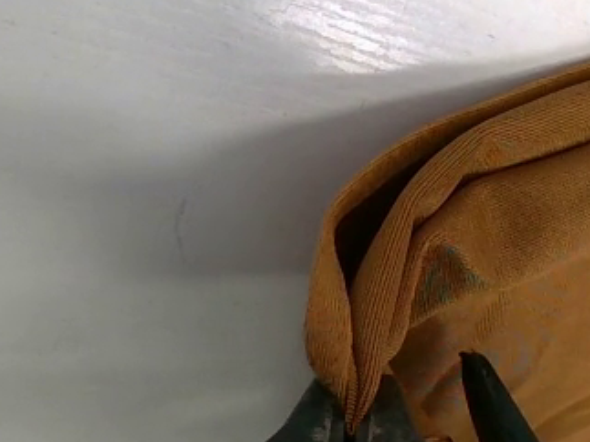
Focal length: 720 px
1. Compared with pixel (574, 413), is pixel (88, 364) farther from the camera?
No
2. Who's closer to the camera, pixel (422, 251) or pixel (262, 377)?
Pixel (422, 251)
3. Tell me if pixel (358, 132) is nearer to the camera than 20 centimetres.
Yes
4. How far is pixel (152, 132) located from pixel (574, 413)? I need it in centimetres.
18.7 centimetres
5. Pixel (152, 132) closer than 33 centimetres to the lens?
Yes
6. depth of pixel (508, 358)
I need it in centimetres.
20.3 centimetres
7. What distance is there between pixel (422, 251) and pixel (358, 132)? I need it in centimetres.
2.7 centimetres
